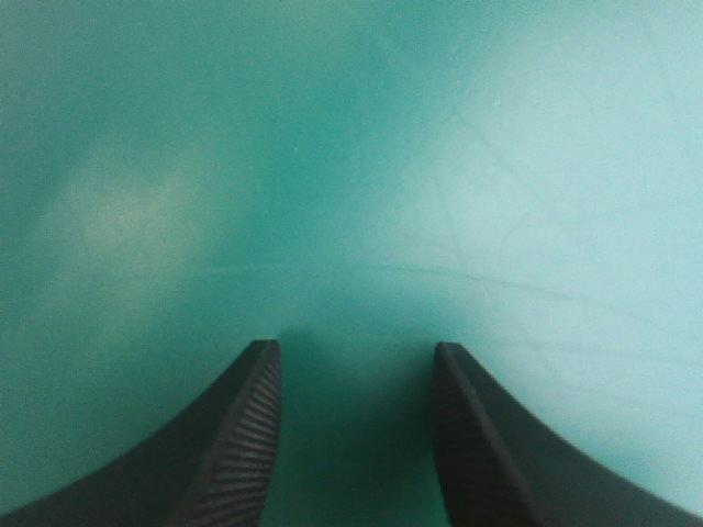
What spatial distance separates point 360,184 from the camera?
131mm

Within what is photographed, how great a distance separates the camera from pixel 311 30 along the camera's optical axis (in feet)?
0.454

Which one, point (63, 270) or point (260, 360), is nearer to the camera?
point (260, 360)

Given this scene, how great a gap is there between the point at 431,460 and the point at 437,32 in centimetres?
10.2

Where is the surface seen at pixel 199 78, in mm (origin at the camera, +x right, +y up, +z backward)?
(-39, 41, -140)

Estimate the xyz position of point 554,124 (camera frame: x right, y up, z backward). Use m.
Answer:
(0.048, 0.027, -0.128)

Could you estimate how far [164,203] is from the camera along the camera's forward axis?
0.136 meters

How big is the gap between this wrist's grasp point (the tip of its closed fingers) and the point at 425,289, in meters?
0.026

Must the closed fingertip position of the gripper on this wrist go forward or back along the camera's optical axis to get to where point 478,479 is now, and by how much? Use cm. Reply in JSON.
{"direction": "back", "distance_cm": 3.7}

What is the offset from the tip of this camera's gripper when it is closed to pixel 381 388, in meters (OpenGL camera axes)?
(0.006, -0.002, -0.003)

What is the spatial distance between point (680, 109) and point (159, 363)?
0.442ft

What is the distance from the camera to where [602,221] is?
0.123 meters

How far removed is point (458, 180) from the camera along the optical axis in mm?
129

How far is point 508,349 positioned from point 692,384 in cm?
3.8

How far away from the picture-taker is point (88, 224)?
0.137 m

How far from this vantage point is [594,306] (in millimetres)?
121

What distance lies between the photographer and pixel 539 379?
0.120 meters

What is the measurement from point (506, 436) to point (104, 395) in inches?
3.79

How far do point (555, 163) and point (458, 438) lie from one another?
6.7 cm

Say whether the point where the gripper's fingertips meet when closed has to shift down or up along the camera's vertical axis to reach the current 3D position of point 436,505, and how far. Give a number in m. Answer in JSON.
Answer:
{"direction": "down", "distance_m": 0.027}

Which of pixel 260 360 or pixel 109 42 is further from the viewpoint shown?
pixel 109 42

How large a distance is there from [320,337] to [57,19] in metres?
0.110

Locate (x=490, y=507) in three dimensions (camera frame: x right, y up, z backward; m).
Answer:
(0.020, -0.039, -0.079)

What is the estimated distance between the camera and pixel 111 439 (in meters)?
0.130
